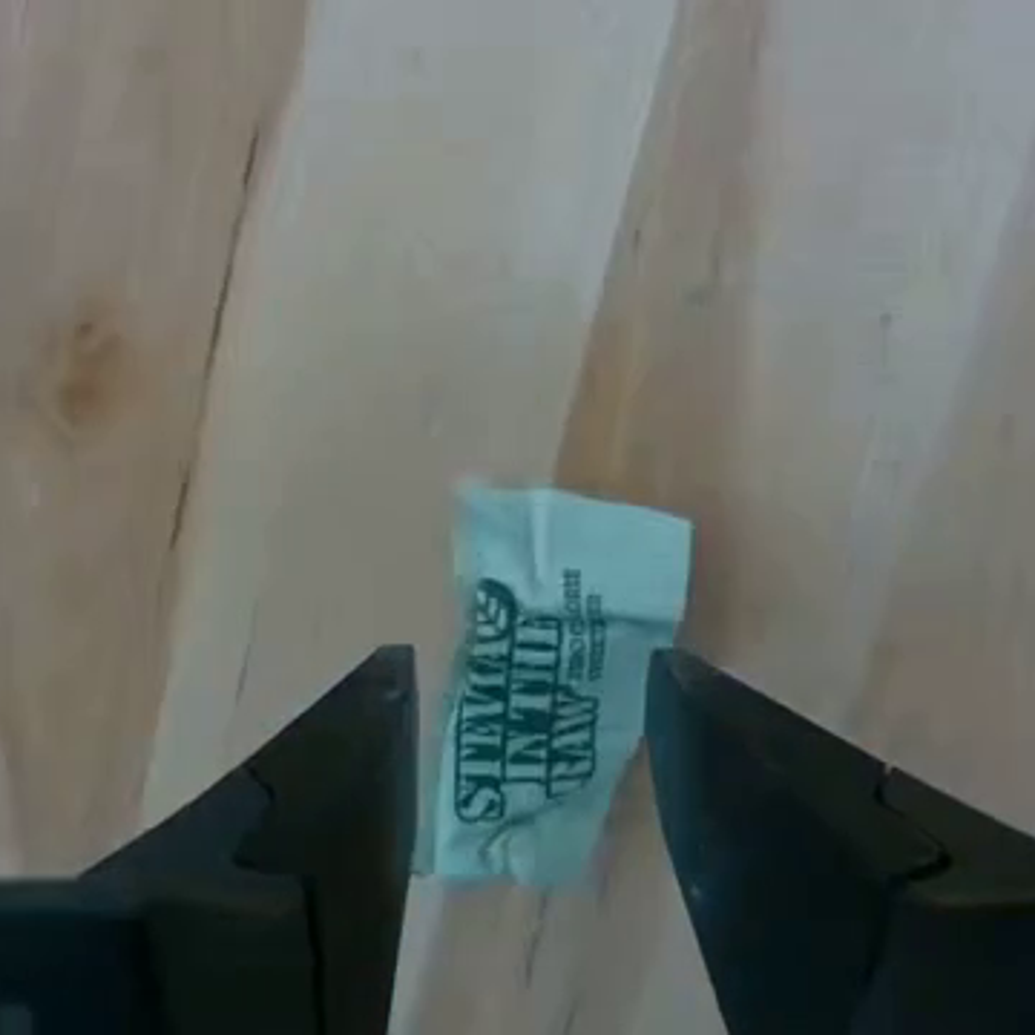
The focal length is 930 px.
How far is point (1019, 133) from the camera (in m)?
0.12
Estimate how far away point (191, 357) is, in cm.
12.0
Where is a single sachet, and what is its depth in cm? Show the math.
Position in the image: (559, 674)
Edge pixels: (532, 884), (579, 496)
Size in the image = sqrt((579 - 532)^2 + (884 - 496)^2) = 391 px
True size ≈ 5.0 cm
Distance from the camera = focal length * true size / size in the image = 930 * 5.0 / 391 = 11.9 cm
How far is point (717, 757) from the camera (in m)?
0.08
